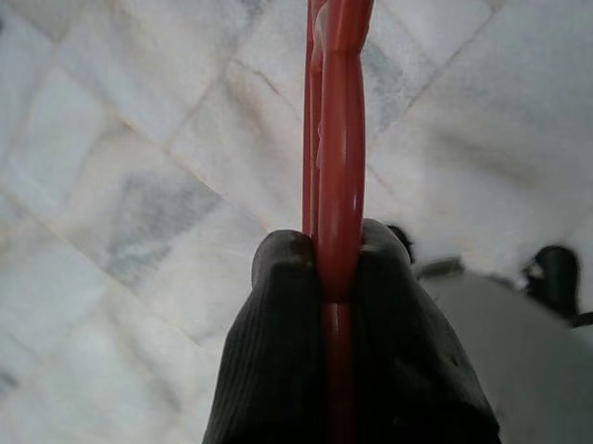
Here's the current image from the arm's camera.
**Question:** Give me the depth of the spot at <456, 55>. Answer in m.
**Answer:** about 0.588 m

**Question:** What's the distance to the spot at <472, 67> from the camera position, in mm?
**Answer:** about 587 mm

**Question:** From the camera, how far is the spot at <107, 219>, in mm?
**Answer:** about 694 mm

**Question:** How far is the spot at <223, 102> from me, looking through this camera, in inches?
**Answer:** about 25.2 in

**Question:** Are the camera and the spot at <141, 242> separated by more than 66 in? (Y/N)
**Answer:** N

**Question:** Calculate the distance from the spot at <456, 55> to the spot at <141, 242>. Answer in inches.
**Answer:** about 24.9 in

